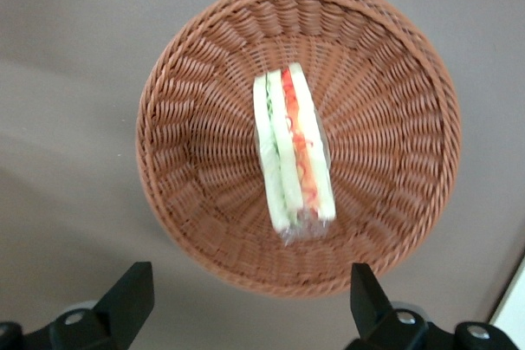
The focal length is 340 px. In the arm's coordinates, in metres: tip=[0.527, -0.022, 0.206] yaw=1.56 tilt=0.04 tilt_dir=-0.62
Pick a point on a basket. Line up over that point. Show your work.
Basket: pixel (379, 82)
Going straight down, the gripper lands at: (265, 209)
Error right in the picture ≈ 0.107 m
Error up in the picture ≈ 0.091 m
Picture right, in the arm's axes = (cos(yaw), sin(yaw)) = (cos(1.56), sin(1.56)) = (0.011, 1.000)
Picture up, in the arm's axes = (-sin(yaw), cos(yaw)) = (-1.000, 0.011)
Move = error right × picture right + error up × picture up = 0.107 × (0.011, 1.000) + 0.091 × (-1.000, 0.011) = (-0.090, 0.108) m
Target = tip + move = (0.527, -0.022) + (-0.090, 0.108) = (0.437, 0.086) m
Distance to move = √((-0.090)² + 0.108²) = 0.141 m
Already lined up (within 0.02 m)? 0.141 ≥ 0.02, so no
